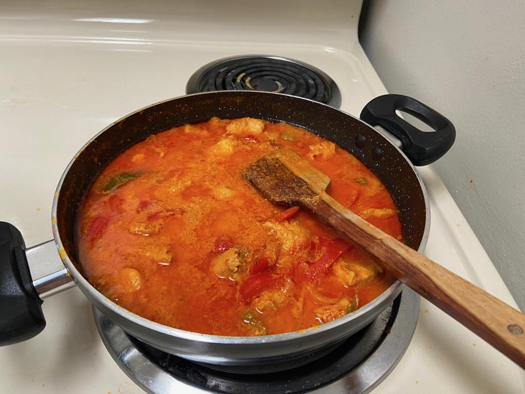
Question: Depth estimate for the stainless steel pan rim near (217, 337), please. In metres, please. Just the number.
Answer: 0.318

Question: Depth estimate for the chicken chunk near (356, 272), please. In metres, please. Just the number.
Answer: 0.412

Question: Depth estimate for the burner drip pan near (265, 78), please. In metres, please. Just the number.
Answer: 0.646

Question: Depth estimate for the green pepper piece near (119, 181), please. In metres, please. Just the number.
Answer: 0.486

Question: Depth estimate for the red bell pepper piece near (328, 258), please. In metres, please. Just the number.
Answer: 0.423

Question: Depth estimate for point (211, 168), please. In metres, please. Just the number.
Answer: 0.507

